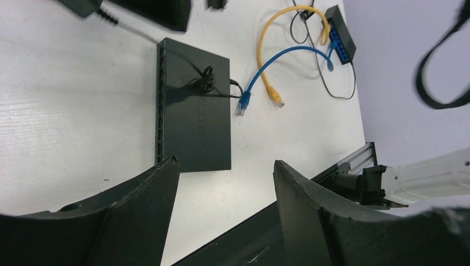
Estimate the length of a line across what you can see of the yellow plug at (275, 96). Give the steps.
Physical size ≈ 4.6 cm
Edges: (267, 86), (283, 106)
Size in the image = √((283 - 267)² + (106 - 86)²) = 26 px
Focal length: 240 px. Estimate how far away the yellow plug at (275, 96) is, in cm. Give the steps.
Distance = focal length × physical size / size in the image = 240 × 4.6 / 26 = 42.5 cm
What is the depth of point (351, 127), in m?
0.68
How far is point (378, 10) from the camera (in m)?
0.69
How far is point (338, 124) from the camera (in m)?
0.63
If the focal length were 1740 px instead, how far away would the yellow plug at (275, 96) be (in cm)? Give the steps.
Distance = focal length × physical size / size in the image = 1740 × 4.6 / 26 = 307.8 cm
